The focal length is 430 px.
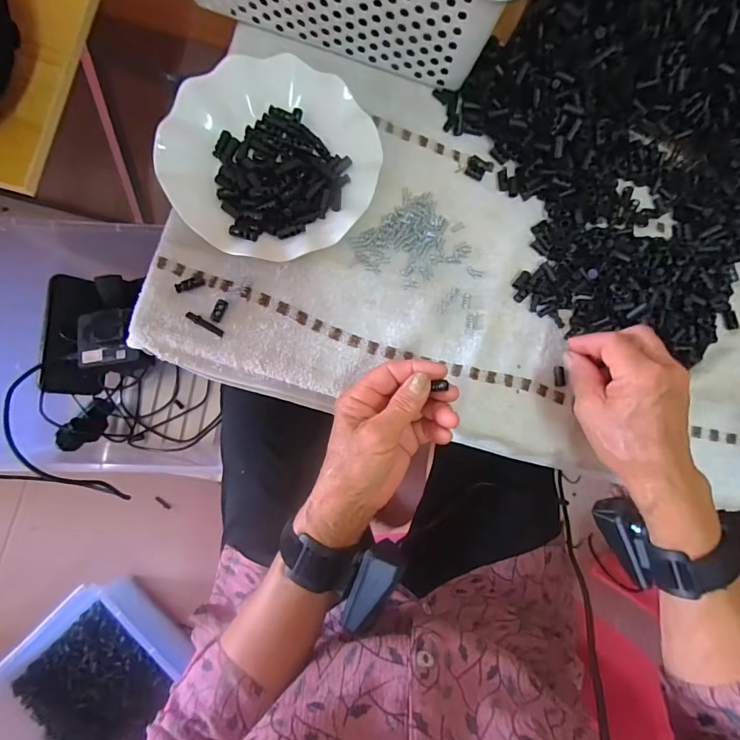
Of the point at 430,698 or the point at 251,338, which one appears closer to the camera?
the point at 430,698

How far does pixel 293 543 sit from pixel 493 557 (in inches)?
9.16

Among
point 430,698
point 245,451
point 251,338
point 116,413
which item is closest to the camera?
point 430,698

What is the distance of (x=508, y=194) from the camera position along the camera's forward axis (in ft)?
1.352

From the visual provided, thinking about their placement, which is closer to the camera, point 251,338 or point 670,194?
point 251,338

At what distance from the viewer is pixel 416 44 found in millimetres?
371

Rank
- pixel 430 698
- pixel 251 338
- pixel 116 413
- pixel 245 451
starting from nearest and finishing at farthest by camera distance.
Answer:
pixel 430 698 < pixel 251 338 < pixel 245 451 < pixel 116 413

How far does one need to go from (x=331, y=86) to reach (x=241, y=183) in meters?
0.128

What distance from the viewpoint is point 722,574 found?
0.286 metres

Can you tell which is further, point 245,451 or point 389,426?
point 245,451

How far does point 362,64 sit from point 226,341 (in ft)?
0.970

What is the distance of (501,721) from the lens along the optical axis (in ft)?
0.875

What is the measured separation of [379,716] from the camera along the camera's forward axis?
279mm

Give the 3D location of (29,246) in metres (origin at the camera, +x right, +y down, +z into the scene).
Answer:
(-0.444, -0.162, 0.556)

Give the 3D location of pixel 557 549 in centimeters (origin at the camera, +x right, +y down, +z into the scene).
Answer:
(20.8, 19.9, 47.3)

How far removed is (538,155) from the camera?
39.1 cm

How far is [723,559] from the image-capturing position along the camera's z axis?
0.948 feet

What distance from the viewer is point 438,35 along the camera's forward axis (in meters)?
0.354

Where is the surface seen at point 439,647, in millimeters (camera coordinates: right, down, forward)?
(53, 212, 327)

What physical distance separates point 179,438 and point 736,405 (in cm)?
67.8

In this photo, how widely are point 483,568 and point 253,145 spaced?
1.543ft

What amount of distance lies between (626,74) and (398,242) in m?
0.256

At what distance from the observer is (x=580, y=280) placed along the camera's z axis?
0.395m
